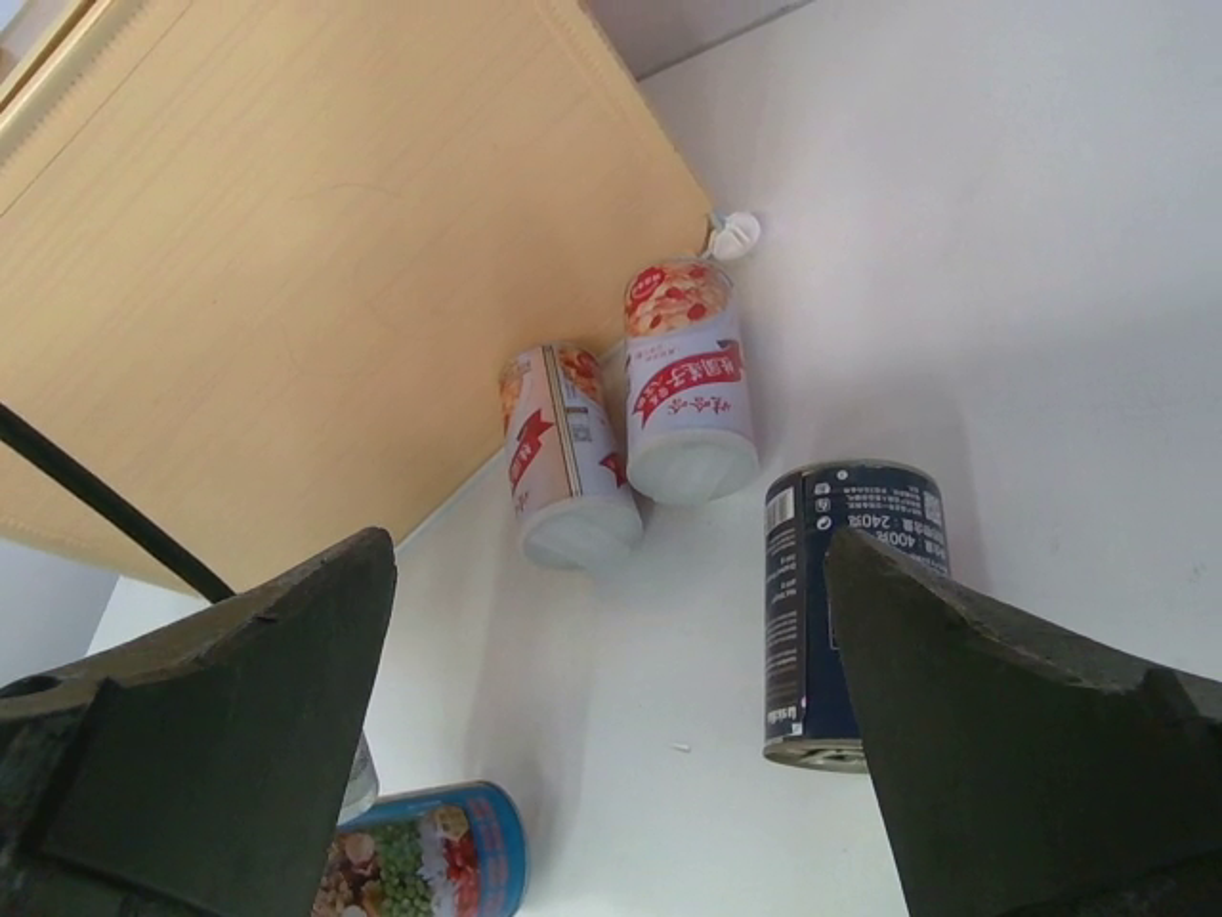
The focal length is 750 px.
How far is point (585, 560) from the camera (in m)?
0.411
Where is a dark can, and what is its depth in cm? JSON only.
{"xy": [888, 501], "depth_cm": 28.4}
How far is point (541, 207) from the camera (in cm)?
40.5
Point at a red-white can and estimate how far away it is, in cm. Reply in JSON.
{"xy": [690, 405], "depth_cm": 36.1}
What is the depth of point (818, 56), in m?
0.519
